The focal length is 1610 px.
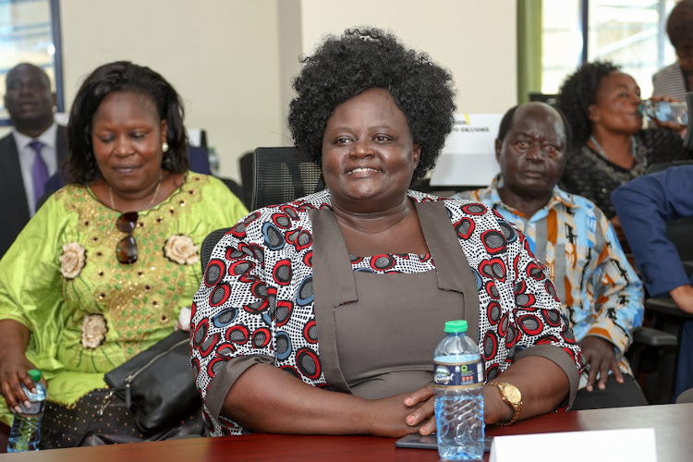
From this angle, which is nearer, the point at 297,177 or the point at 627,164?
the point at 297,177

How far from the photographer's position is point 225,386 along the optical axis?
308cm

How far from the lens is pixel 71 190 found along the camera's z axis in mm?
5122

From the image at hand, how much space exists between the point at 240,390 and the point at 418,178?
1278 millimetres

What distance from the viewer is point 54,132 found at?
28.8 feet

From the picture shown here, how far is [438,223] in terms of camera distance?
12.1 feet

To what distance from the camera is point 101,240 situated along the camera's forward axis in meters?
4.93

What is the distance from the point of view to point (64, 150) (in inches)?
332

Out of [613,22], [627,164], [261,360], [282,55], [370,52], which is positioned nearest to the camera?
[261,360]

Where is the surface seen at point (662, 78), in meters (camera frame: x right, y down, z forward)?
(1.71, -0.83, 8.69)

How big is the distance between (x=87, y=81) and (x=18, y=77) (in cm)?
422

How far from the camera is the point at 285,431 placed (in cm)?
296

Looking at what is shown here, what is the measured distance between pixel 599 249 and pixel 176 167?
4.66 feet

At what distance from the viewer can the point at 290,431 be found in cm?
294

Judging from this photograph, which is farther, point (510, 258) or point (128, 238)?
point (128, 238)

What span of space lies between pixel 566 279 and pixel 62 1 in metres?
7.86

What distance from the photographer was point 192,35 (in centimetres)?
1278

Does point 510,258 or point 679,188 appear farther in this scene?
point 679,188

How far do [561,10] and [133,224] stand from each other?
9.03 meters

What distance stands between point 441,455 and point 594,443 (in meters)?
0.41

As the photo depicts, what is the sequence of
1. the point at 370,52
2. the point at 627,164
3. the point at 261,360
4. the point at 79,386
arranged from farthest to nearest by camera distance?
the point at 627,164 > the point at 79,386 > the point at 370,52 > the point at 261,360

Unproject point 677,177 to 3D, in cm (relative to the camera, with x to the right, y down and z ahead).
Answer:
(109, -17, 529)

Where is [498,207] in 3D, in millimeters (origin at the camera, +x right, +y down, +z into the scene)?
(524, -81, 5547)
